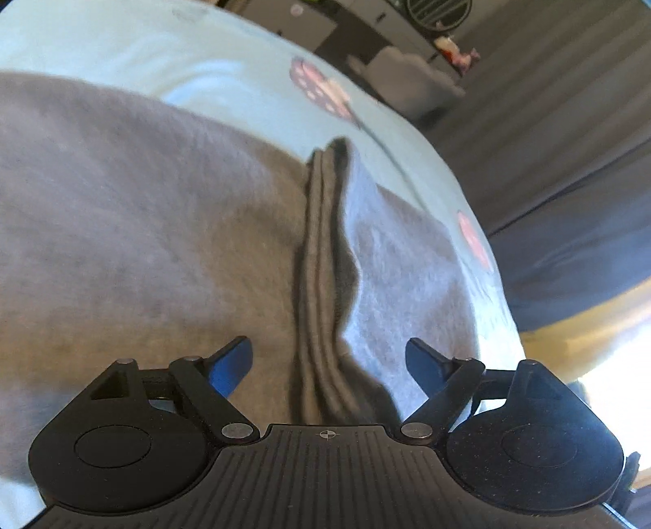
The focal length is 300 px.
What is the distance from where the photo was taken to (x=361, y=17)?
0.994 metres

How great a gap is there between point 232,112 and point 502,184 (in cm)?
126.3

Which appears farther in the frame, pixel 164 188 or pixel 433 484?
pixel 164 188

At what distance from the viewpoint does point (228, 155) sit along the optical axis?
6.90 inches

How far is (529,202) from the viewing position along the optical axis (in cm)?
105.6

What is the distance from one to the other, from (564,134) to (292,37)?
1259 millimetres

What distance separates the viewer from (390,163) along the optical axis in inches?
18.29

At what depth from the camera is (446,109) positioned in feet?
4.588

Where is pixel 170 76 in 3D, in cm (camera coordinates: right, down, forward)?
(-15.5, -19.4, 22.5)

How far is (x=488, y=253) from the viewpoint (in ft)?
2.160

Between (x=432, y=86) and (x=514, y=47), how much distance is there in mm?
684

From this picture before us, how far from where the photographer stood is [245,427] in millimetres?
63

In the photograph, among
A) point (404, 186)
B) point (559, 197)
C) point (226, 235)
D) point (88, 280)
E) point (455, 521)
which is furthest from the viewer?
point (559, 197)

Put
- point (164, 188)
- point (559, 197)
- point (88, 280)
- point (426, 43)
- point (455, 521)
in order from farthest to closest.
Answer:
point (426, 43), point (559, 197), point (164, 188), point (88, 280), point (455, 521)

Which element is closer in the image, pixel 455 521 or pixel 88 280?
pixel 455 521

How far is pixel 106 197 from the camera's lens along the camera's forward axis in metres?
0.112

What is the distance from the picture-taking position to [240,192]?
177 millimetres

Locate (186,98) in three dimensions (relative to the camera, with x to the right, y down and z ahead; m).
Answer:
(-0.130, -0.161, 0.226)

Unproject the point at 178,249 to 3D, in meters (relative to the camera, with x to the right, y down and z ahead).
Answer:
(-0.073, -0.012, 0.136)

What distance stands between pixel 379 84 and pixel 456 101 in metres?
0.398

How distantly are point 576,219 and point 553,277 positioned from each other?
261mm

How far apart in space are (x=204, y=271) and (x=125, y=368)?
0.239 ft

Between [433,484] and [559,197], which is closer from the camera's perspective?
[433,484]
